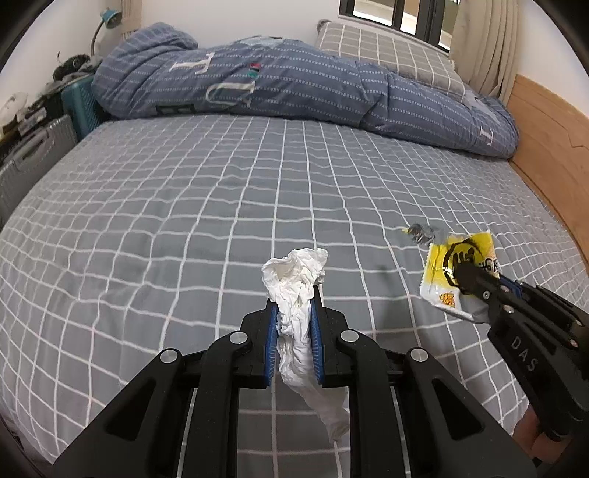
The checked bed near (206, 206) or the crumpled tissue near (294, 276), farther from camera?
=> checked bed
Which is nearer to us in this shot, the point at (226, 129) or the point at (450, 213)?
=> point at (450, 213)
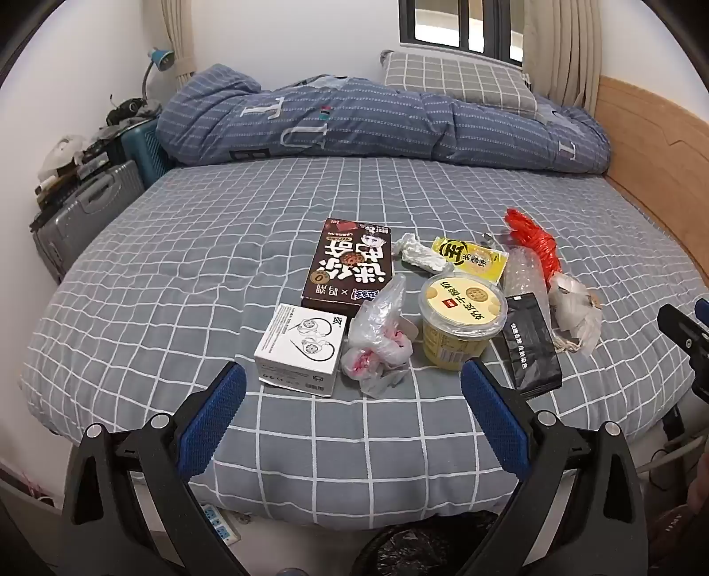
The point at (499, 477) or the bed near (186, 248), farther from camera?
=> bed near (186, 248)
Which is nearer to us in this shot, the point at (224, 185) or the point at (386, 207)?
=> point at (386, 207)
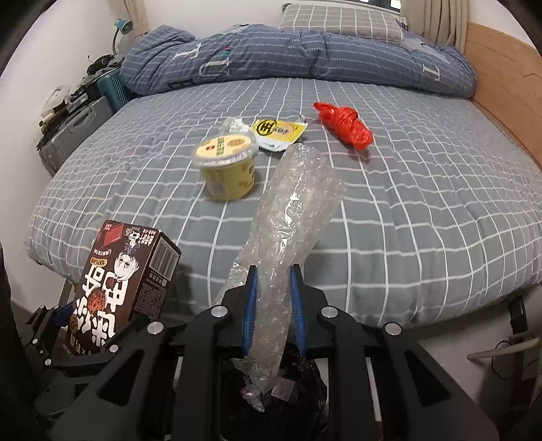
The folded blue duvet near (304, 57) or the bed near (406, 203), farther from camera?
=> folded blue duvet
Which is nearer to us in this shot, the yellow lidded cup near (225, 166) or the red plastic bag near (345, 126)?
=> yellow lidded cup
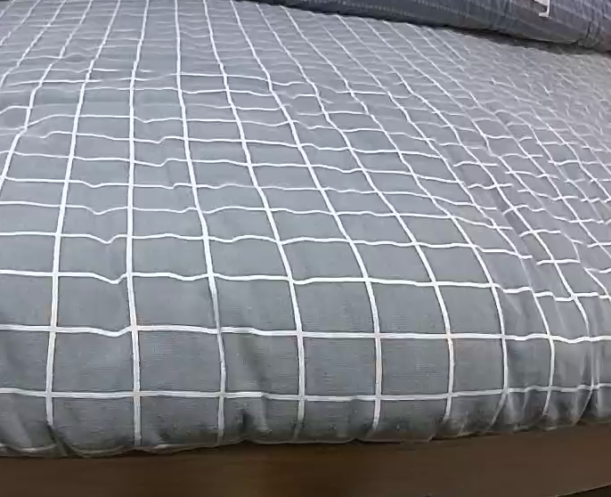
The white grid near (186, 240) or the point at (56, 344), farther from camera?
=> white grid near (186, 240)
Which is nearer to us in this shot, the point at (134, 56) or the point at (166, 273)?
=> point at (166, 273)
